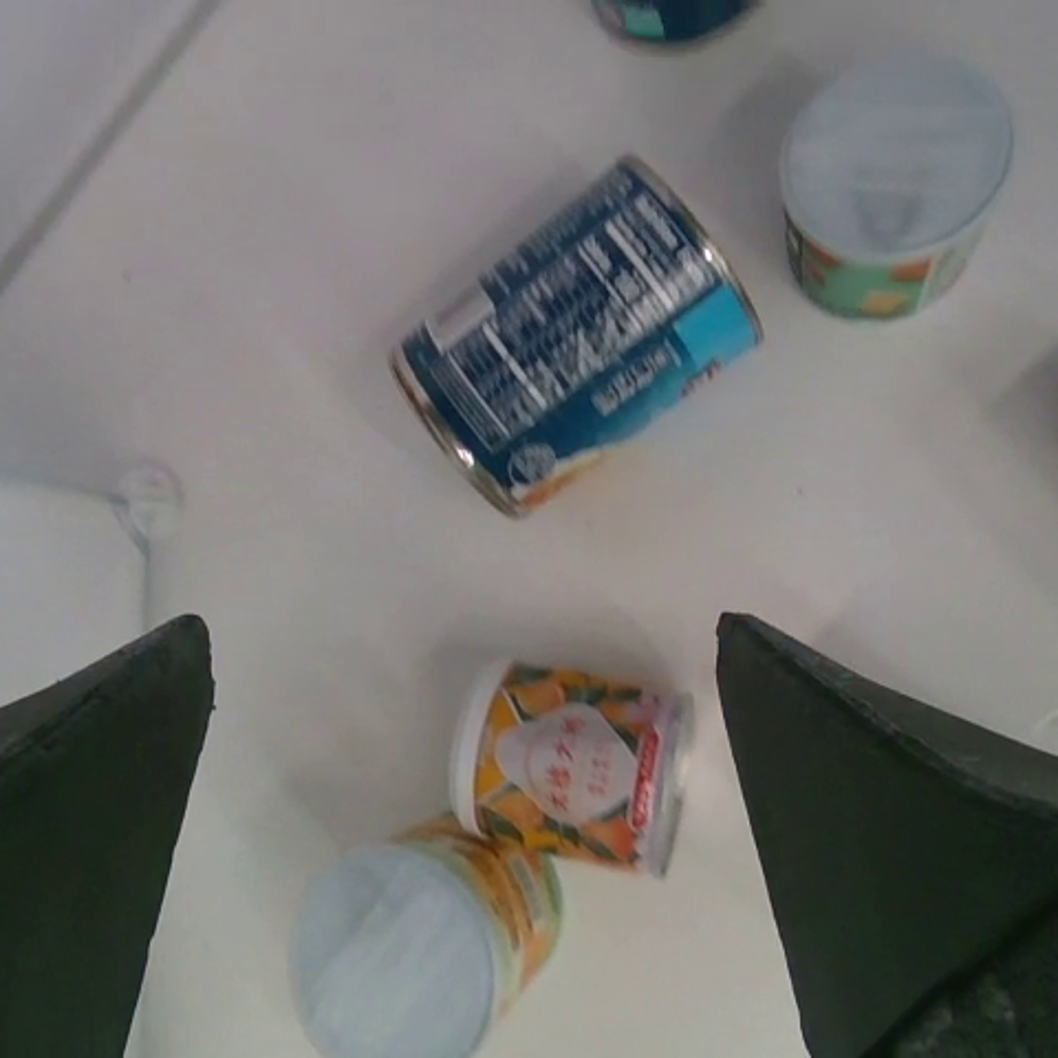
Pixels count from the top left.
Measuring x from the photo's centre, increasing to the right, is the light blue lid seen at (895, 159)'s horizontal error negative or positive?
1. positive
2. negative
-> 1.
If someone blew on the light blue lid from the side facing away from the middle of the photo, which way would it drift in the image, left or right?
1. left
2. right
-> 1.
